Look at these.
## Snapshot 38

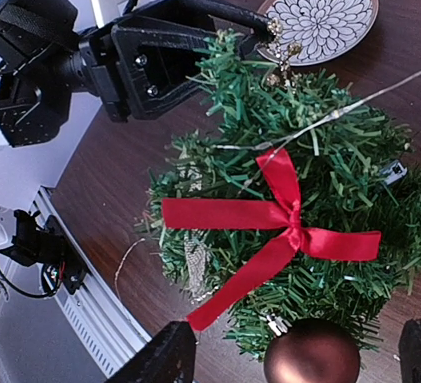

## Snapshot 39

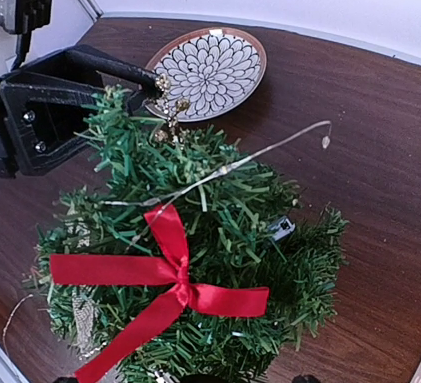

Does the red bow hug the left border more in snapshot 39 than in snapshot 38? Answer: Yes.
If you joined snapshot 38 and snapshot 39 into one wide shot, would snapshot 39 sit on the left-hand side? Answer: No.
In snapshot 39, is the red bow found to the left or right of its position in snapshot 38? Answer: Left.
